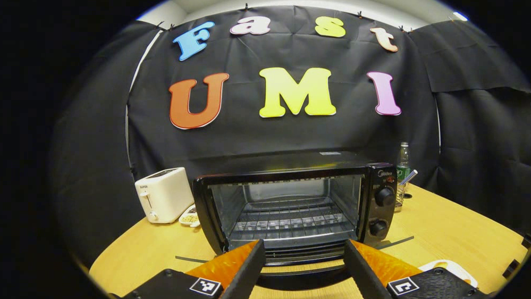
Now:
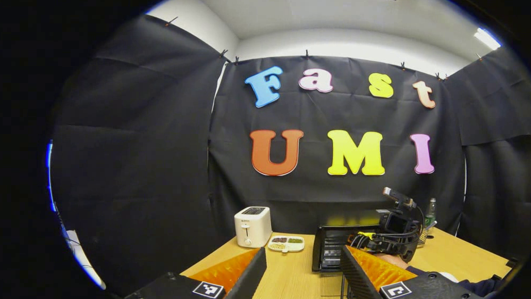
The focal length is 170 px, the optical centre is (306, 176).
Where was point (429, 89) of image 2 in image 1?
[390, 36]
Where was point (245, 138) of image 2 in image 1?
[164, 93]
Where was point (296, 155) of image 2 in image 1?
[220, 99]
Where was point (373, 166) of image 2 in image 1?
[320, 105]
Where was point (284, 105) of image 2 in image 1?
[210, 52]
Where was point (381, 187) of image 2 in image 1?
[333, 129]
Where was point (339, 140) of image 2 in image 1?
[274, 78]
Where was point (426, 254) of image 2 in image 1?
[406, 221]
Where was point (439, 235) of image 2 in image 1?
[418, 193]
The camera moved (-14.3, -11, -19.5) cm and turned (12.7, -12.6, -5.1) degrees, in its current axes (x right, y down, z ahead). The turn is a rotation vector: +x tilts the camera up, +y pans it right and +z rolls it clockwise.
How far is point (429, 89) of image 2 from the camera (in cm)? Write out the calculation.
In image 1: (390, 36)
Lens distortion: too large to triangulate
Depth ~ 83.7 cm
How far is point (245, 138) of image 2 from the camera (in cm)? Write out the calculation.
In image 1: (164, 93)
Lens distortion: too large to triangulate
Depth ~ 91.3 cm
